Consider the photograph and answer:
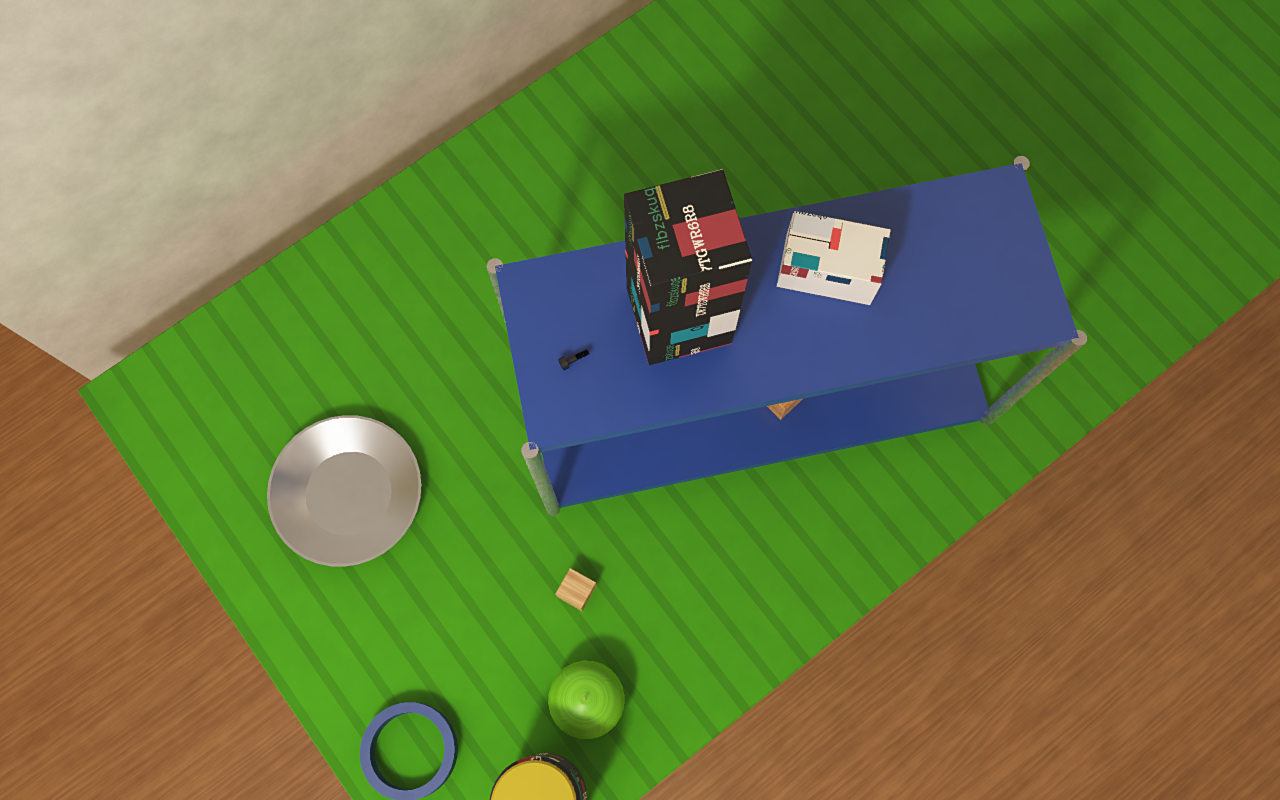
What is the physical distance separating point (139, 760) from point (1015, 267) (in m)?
1.799

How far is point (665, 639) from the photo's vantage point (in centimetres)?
124.5

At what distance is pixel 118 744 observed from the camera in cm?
211.6

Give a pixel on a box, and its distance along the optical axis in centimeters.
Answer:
(685,265), 84.4 centimeters

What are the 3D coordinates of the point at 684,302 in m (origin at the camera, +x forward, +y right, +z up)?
(0.894, 0.034, 0.074)

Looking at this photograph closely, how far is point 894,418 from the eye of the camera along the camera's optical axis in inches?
50.93

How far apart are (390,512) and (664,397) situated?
1.338ft

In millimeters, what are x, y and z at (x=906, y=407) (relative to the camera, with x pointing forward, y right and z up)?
(1297, 295, -8)

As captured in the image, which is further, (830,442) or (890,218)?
(830,442)

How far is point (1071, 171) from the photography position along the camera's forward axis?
139.2 cm

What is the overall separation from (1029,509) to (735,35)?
3.945 feet

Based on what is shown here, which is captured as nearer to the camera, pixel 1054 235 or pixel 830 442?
pixel 830 442

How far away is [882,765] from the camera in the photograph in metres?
2.107

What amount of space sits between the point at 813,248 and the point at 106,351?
3.007 ft

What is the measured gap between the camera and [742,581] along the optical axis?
4.140ft

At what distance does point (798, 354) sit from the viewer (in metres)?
1.030

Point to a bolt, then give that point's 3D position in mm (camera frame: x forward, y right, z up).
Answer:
(572, 359), at (1020, -59, 35)

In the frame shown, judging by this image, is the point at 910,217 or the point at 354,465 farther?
the point at 354,465

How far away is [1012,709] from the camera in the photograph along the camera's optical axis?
6.999ft
